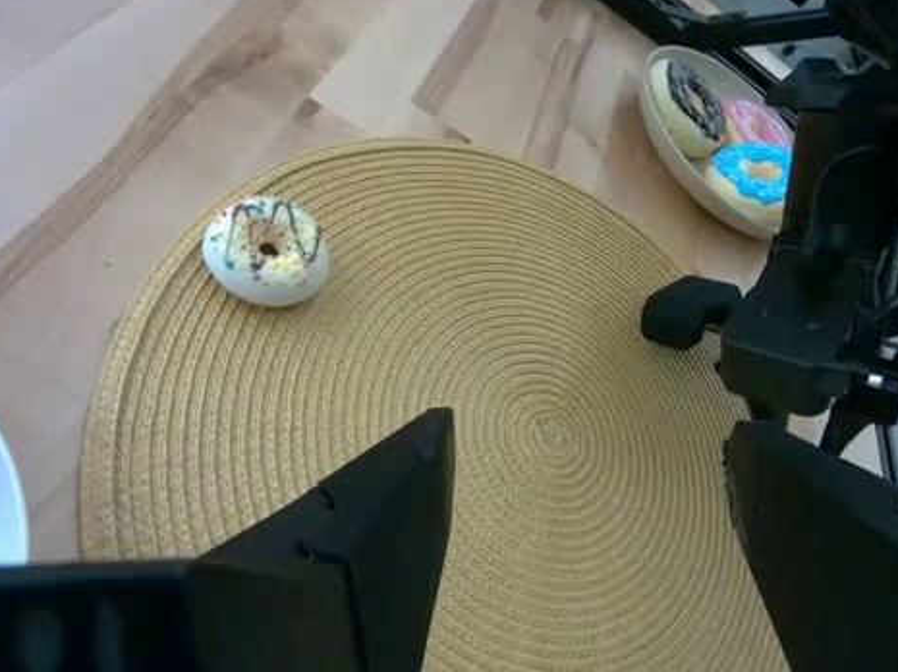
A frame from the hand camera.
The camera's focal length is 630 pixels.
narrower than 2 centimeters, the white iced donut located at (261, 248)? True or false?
False.
